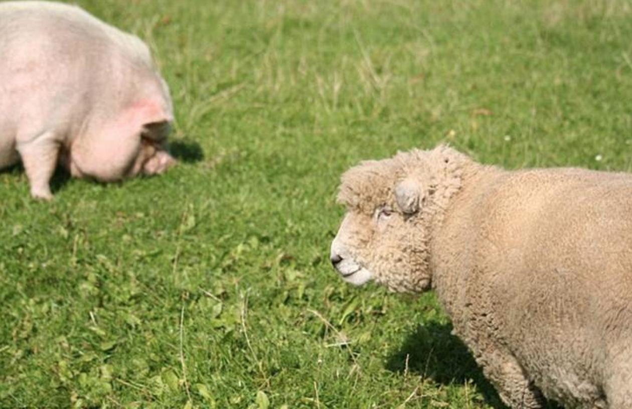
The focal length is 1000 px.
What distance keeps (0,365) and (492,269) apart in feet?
9.45

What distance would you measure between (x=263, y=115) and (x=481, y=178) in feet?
15.4

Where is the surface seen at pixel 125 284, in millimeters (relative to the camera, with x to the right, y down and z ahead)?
(-1165, 489, 6133)

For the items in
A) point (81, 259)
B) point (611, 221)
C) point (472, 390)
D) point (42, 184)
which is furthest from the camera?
point (42, 184)

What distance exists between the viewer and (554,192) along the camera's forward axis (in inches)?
159

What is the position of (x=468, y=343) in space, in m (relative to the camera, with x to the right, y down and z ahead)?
(0.67, 0.61, 4.40)

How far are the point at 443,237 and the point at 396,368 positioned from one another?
1045 millimetres

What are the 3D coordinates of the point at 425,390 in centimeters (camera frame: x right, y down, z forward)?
(54, 92, 496)

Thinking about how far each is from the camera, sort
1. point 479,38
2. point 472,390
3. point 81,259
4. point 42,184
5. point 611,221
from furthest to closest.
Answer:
point 479,38, point 42,184, point 81,259, point 472,390, point 611,221

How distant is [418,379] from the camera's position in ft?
16.5

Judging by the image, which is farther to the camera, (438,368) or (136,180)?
(136,180)

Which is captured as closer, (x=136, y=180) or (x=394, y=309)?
(x=394, y=309)

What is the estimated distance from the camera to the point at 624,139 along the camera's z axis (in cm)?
791

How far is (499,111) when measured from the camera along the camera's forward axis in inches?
340

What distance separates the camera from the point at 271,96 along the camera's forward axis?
926 cm

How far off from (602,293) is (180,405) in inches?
88.5

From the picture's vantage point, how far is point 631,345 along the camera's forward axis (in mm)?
3434

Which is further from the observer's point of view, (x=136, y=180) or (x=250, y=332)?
(x=136, y=180)

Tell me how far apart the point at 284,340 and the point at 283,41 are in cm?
585

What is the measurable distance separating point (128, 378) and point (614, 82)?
5657 mm

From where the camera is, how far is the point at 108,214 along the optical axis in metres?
7.26

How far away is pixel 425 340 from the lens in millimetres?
5363

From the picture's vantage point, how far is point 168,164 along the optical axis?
817 centimetres
